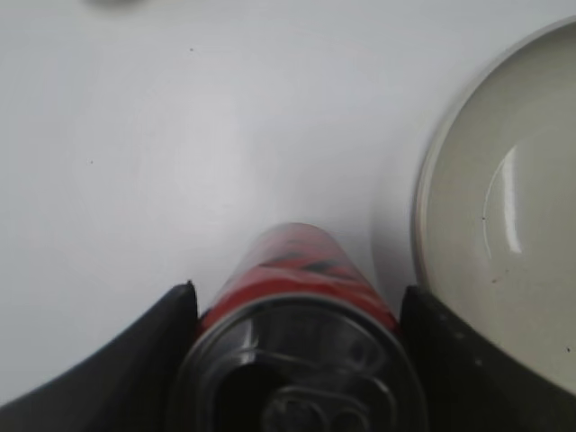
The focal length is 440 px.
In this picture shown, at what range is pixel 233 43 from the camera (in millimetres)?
229

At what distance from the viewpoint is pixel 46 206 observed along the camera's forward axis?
0.744 feet

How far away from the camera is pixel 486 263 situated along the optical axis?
9.10 inches

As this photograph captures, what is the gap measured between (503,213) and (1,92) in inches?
10.38

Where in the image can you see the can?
[301, 260]

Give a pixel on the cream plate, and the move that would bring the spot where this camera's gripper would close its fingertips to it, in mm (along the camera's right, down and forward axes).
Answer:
(486,206), offset (100, -29, 110)

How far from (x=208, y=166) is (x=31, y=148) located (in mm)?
89

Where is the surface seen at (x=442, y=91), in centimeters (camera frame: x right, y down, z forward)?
(8.1, -5.7, 23.3)

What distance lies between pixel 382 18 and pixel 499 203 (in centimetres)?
11.4

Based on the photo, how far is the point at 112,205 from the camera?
0.747 feet

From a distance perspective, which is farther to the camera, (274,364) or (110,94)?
(110,94)

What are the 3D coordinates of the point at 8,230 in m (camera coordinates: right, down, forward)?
(-0.141, 0.015, 0.226)

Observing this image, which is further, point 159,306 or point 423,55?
point 423,55

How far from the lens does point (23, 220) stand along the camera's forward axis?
0.226m

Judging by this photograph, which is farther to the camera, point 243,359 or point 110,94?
point 110,94

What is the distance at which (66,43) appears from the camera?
0.226 meters

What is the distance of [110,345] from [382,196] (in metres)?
0.170

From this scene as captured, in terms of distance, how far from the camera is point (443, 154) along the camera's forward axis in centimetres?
22.2

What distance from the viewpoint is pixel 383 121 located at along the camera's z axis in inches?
9.13
